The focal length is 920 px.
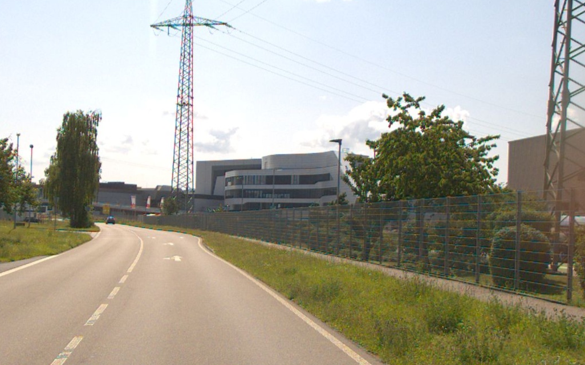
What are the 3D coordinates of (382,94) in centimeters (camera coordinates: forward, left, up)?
(3386, -321, 302)

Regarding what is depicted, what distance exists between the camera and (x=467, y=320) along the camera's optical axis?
41.2 feet

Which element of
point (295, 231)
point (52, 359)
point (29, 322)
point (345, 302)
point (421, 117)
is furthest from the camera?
point (295, 231)

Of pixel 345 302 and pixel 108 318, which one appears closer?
pixel 108 318

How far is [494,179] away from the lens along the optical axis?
33.2m

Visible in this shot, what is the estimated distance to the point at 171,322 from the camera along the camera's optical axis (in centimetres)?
1378

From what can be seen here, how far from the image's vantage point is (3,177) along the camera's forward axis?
4410 centimetres

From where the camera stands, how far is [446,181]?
30.9 m

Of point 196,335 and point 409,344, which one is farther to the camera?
point 196,335

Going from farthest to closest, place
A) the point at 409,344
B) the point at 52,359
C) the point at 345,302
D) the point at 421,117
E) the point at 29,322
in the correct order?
the point at 421,117, the point at 345,302, the point at 29,322, the point at 409,344, the point at 52,359

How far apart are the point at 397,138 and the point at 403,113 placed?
0.90 metres

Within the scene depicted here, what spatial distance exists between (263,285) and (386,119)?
1439 centimetres

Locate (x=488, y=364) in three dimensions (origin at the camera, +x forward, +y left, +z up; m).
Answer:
(9.53, -1.99, -1.77)

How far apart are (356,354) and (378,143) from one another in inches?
1139

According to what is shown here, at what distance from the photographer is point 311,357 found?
1040cm

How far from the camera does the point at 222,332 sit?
41.1ft

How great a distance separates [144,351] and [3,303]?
6877 mm

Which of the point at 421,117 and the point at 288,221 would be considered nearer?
the point at 421,117

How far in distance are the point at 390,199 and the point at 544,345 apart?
1007 inches

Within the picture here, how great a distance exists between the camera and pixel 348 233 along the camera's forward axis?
3840cm

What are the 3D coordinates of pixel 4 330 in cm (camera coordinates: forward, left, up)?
(1237, 397, -195)

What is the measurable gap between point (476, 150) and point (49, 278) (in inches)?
633

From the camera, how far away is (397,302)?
15979 mm
